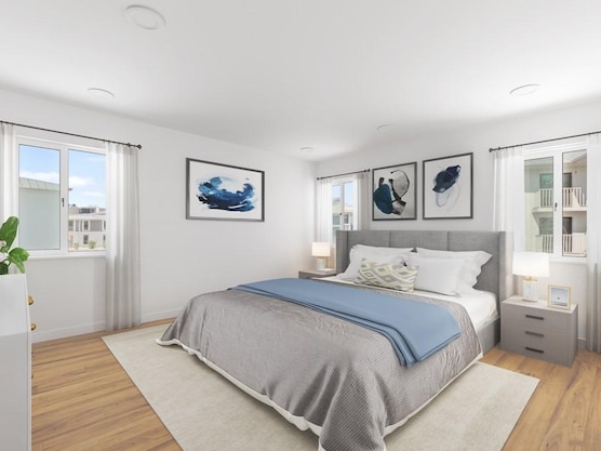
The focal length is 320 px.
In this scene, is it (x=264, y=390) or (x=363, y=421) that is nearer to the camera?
(x=363, y=421)

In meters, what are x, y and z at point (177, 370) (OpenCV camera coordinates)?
(-1.03, 1.21, 2.60)

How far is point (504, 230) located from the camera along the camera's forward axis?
3615mm

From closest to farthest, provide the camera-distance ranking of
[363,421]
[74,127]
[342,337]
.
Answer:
[363,421], [342,337], [74,127]

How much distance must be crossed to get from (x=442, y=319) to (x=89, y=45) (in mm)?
3220

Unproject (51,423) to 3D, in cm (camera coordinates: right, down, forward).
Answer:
(-155, 123, 189)

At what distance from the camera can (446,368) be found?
228 centimetres

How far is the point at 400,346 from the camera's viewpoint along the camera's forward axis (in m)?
1.92

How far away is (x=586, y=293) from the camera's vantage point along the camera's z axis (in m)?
3.21

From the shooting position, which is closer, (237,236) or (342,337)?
(342,337)

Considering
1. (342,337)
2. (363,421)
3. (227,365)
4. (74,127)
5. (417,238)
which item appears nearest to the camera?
(363,421)

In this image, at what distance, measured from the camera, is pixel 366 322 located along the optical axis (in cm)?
214

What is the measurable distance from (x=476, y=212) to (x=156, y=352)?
153 inches

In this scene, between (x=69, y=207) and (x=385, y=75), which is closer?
(x=385, y=75)

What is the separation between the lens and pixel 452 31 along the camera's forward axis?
2089 millimetres

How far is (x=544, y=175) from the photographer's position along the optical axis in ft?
11.7

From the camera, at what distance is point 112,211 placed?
3.57 meters

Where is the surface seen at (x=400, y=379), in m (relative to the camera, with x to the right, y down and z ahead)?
(0.59, 0.91, 1.88)

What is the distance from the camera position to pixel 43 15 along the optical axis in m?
1.89

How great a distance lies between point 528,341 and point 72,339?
457 cm

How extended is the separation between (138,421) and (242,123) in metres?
3.12

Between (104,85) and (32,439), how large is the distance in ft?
8.92

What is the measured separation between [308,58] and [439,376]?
2.47 m
